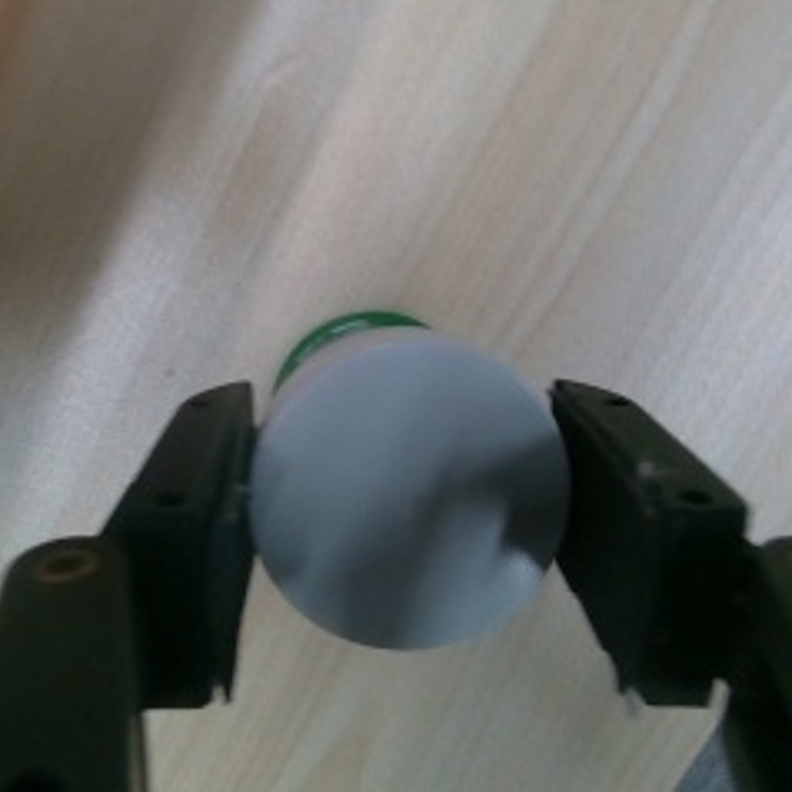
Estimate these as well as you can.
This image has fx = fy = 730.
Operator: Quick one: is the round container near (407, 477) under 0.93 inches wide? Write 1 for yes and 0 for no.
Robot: 0
